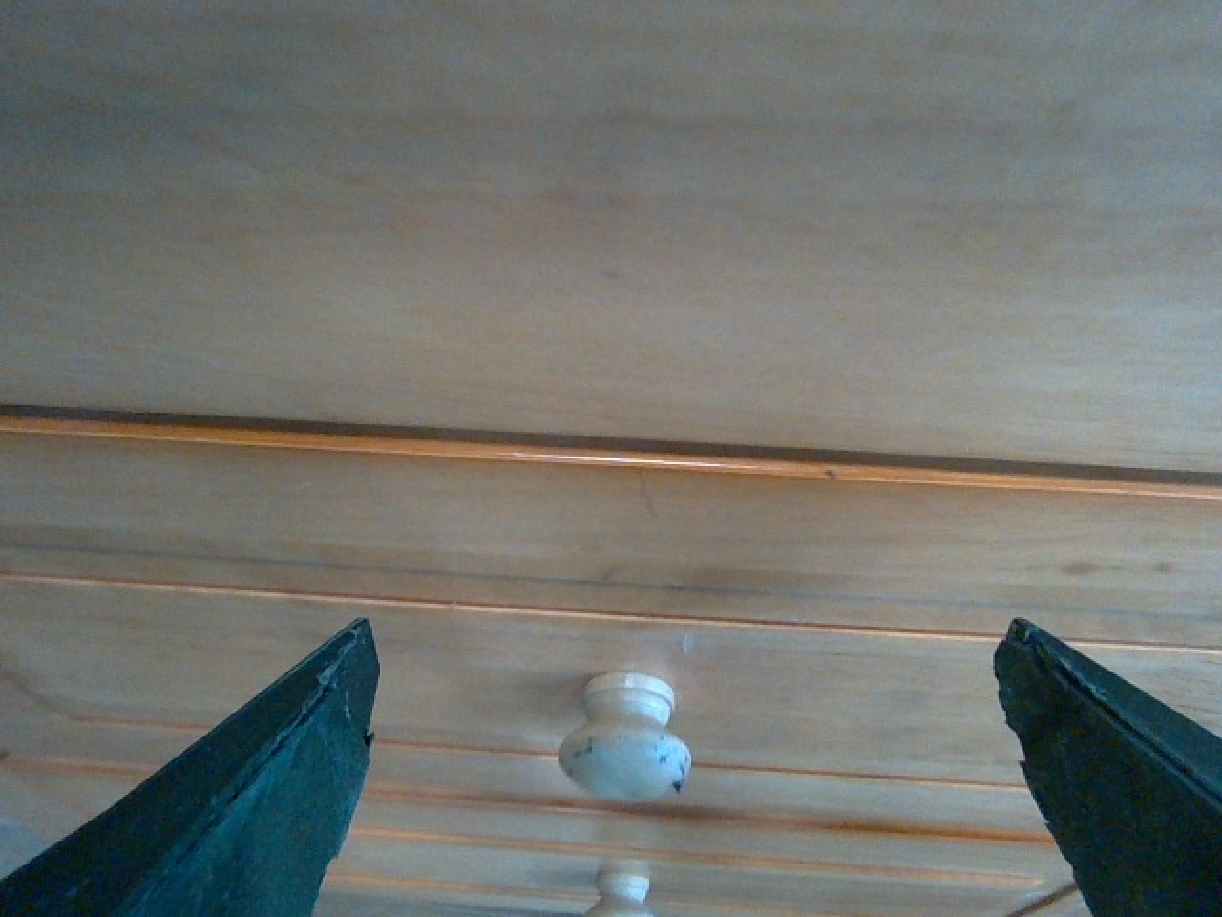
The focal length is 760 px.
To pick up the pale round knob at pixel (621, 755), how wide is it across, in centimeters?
Roughly 2.2 cm.

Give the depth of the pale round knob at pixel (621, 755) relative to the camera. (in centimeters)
That's 14.2 cm.

